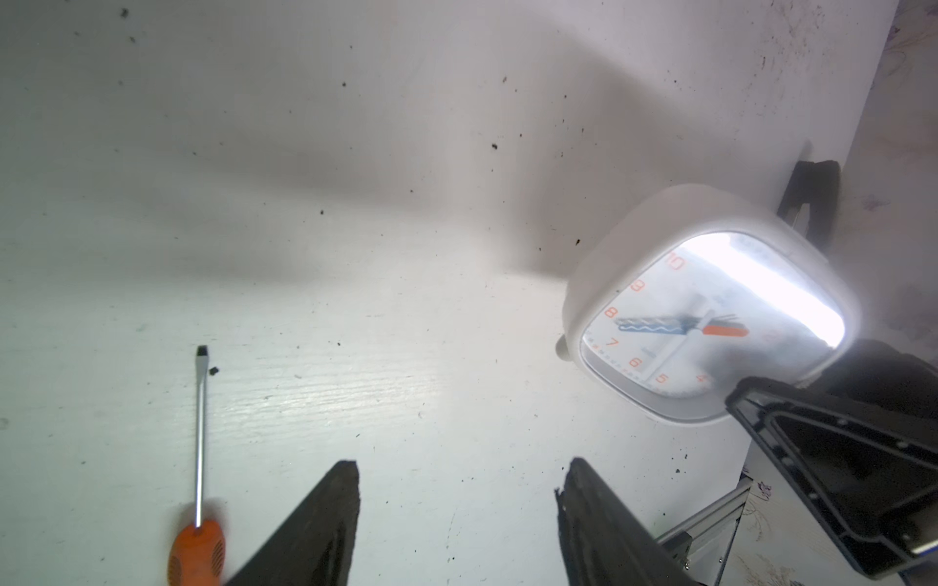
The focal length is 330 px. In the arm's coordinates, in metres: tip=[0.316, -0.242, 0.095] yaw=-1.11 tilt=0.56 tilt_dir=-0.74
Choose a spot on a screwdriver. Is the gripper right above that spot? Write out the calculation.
Screwdriver: pixel (197, 554)
Spot straight below the gripper: (377, 355)
Error right in the picture: about -0.082 m
Error up in the picture: about -0.059 m
Picture right, in the arm's axes = (cos(yaw), sin(yaw)) = (cos(-1.11), sin(-1.11)) = (0.445, -0.896)
Picture up, in the arm's axes = (-sin(yaw), cos(yaw)) = (0.896, 0.445)
Move = error right * picture right + error up * picture up = -0.082 * (0.445, -0.896) + (-0.059) * (0.896, 0.445) = (-0.089, 0.047) m
Goal = tip + move = (0.316, -0.242) + (-0.089, 0.047) = (0.227, -0.195) m
Length of the move = sqrt((-0.089)^2 + 0.047^2) = 0.101 m
Lined up (within 0.02 m)? 0.101 >= 0.02, so no
